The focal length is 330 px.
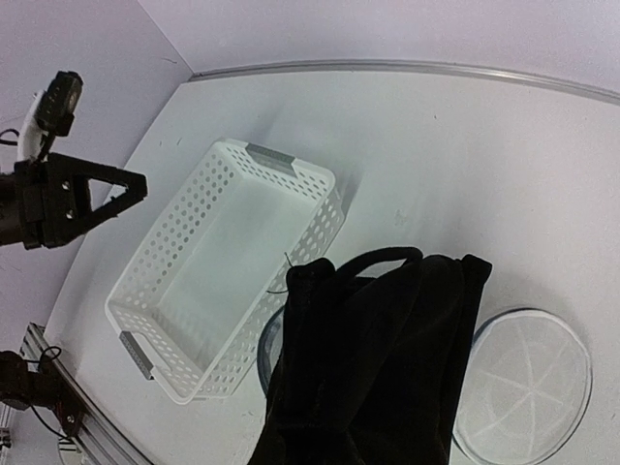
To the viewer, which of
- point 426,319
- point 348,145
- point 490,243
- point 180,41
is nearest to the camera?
point 426,319

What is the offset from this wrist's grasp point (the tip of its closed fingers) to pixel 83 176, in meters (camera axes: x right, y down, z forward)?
(-0.162, -0.093, 0.112)

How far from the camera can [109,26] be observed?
56.0cm

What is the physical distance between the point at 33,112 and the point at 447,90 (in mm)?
517

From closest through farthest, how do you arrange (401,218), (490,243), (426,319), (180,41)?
1. (426,319)
2. (490,243)
3. (401,218)
4. (180,41)

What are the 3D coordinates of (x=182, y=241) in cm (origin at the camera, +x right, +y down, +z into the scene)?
(-17.6, 1.3, 46.3)

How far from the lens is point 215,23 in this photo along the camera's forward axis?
606 millimetres

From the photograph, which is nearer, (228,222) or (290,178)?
(290,178)

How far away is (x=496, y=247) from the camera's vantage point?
0.327 meters

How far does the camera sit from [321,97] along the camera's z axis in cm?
53.2

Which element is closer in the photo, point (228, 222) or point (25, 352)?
point (228, 222)

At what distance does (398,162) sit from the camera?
422mm

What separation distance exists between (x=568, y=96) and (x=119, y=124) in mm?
872

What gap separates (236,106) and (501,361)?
603 mm

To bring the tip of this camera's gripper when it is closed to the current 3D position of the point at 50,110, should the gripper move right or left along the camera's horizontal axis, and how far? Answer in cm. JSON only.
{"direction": "left", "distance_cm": 20.4}

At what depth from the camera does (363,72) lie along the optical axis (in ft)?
1.724

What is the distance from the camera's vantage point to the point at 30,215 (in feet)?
0.587

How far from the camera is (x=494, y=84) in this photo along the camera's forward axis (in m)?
0.418

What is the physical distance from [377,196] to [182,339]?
12.76 inches

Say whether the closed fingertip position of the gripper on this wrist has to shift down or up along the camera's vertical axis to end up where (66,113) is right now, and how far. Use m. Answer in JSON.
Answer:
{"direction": "up", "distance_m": 0.152}

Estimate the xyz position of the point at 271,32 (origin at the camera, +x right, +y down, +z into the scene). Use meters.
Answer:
(-0.064, -0.403, 0.584)

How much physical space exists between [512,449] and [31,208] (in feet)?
1.506

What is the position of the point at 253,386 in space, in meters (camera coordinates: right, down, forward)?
(-0.059, 0.180, 0.361)

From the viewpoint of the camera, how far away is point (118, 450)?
0.367m

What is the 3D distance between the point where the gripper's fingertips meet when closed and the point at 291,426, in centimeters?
2.3

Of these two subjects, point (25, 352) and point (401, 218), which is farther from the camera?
point (25, 352)

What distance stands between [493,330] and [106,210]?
36.7 cm
